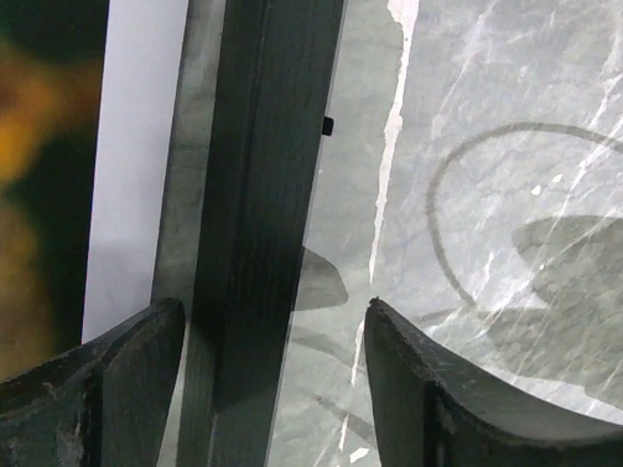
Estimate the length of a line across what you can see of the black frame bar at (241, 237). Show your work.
Physical span: about 2.7 cm
Opposite edges: (200, 233), (301, 244)
Span in pixels = sqrt((301 - 200)^2 + (244 - 233)^2) = 102 px
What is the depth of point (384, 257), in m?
0.18
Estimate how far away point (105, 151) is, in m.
0.13
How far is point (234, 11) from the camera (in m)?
0.12
